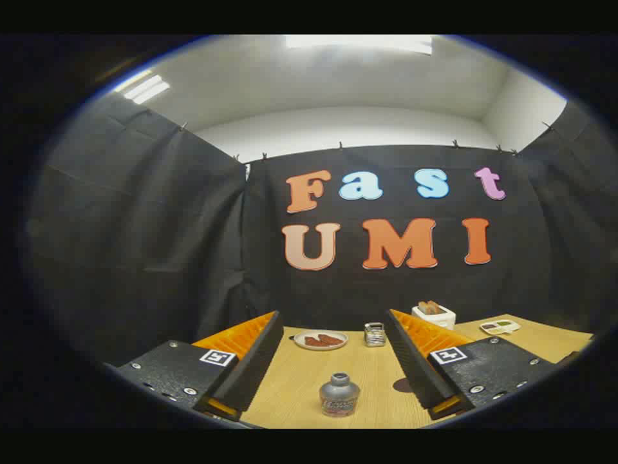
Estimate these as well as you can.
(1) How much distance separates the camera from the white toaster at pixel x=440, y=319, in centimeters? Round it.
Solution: about 56 cm
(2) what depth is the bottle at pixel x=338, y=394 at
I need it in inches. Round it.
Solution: about 11 in
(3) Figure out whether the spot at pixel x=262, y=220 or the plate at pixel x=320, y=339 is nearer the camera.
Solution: the plate at pixel x=320, y=339
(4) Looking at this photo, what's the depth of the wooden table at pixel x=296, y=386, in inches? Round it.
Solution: about 17 in
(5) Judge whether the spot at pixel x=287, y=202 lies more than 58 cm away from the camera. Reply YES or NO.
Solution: YES
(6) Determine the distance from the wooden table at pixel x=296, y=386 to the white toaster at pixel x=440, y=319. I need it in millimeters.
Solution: about 532 mm
